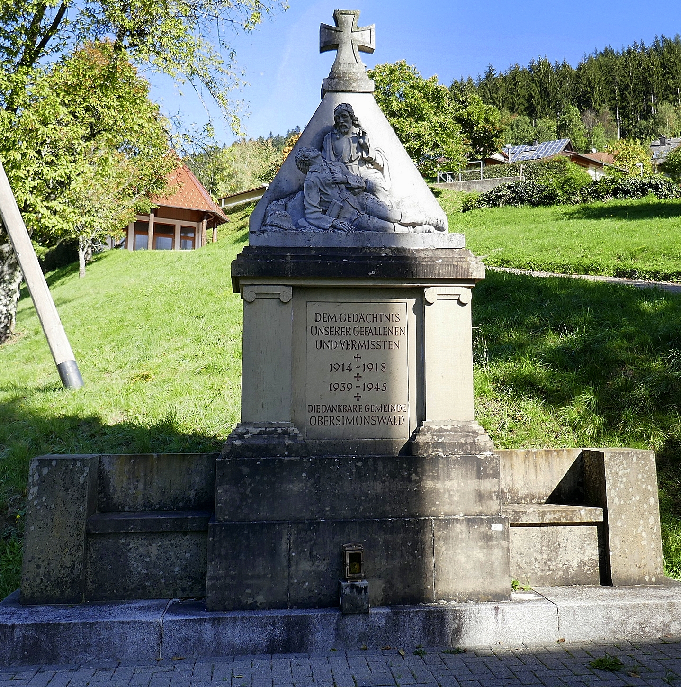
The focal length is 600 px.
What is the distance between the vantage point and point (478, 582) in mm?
4051

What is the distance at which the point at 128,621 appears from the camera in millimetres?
3633

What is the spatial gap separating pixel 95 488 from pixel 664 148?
283 feet

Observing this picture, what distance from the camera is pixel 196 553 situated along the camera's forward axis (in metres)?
4.18

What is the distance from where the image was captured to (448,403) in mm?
4348

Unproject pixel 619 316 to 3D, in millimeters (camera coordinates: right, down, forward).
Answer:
(3849, -370, 8266)

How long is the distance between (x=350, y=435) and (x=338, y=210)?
1.70 meters

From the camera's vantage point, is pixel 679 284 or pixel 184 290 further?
pixel 184 290

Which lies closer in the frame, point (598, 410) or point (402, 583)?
point (402, 583)

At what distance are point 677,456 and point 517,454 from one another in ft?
6.60

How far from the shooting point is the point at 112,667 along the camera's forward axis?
3510mm

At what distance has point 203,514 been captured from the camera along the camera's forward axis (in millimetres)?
4242

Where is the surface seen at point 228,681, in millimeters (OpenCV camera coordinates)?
(-610, 1839, 3262)

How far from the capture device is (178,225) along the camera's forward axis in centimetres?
3362

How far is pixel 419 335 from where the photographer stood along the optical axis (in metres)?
4.43

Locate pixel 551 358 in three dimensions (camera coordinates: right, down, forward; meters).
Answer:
(2.63, 0.19, 7.48)

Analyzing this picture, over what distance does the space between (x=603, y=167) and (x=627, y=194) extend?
3320 cm

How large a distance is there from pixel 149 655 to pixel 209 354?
616 centimetres

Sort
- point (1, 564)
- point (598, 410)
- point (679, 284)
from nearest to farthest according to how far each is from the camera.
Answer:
point (1, 564), point (598, 410), point (679, 284)

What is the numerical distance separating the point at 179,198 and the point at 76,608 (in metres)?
31.3

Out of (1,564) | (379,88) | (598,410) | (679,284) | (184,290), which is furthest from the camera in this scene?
(379,88)

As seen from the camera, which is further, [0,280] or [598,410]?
[0,280]

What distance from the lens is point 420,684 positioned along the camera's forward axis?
10.5 ft
